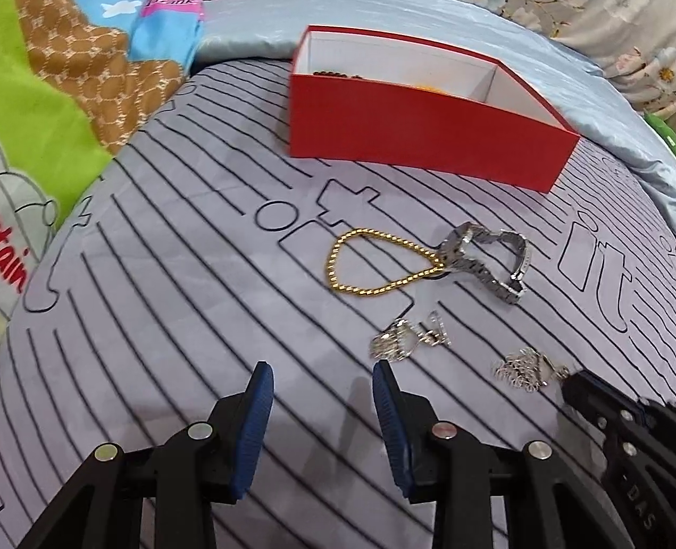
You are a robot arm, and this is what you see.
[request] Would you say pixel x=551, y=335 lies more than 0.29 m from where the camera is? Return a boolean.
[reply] False
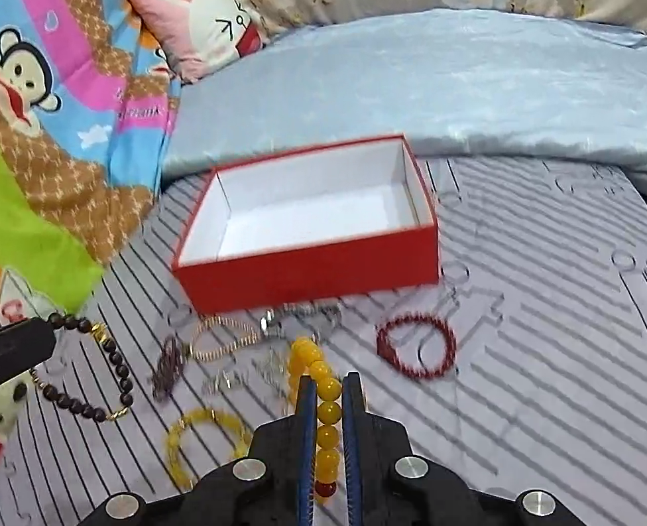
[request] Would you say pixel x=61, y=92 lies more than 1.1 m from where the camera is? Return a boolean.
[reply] False
